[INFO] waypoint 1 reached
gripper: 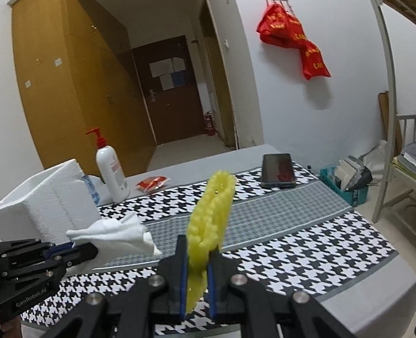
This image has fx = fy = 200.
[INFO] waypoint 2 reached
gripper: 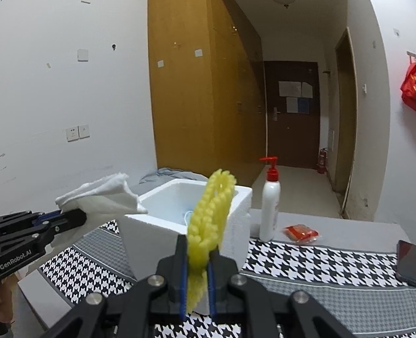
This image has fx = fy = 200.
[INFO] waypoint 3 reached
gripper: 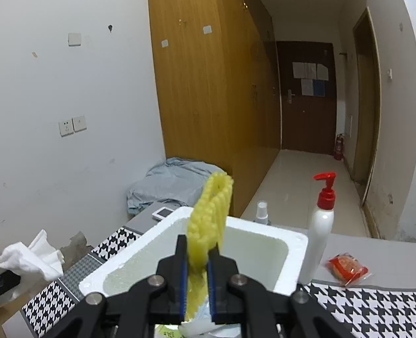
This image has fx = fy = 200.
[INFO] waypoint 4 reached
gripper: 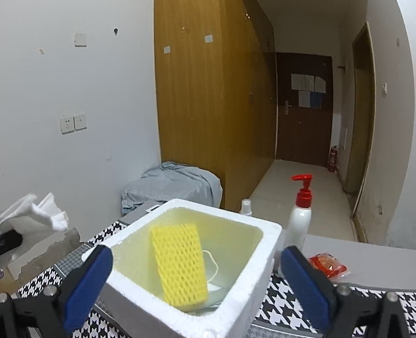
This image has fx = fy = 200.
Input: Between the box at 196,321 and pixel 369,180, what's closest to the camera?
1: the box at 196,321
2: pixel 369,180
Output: 1: the box at 196,321
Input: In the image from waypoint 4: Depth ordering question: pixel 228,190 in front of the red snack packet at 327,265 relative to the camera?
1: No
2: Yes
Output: 1: No
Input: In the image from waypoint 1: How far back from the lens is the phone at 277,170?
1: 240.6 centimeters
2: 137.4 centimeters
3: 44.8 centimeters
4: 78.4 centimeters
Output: 3: 44.8 centimeters
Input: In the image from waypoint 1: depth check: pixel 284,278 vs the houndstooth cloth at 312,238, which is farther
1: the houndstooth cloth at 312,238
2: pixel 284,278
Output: 1: the houndstooth cloth at 312,238
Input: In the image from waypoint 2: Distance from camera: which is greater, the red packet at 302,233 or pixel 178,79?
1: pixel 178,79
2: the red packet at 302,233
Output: 1: pixel 178,79
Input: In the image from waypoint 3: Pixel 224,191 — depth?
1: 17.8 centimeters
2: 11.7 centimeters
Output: 2: 11.7 centimeters
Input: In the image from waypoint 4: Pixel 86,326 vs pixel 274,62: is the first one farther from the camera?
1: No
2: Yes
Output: 1: No
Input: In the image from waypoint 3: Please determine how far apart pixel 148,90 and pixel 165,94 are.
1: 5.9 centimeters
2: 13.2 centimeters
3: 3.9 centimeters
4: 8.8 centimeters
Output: 2: 13.2 centimeters
